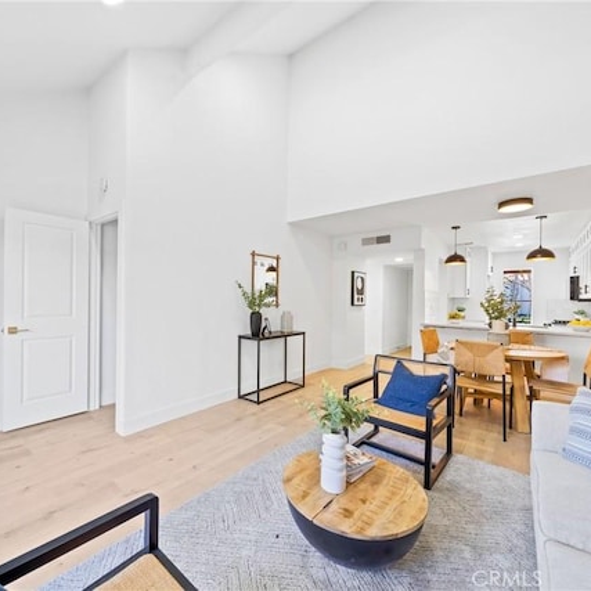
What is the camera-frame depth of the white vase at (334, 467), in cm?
164.8
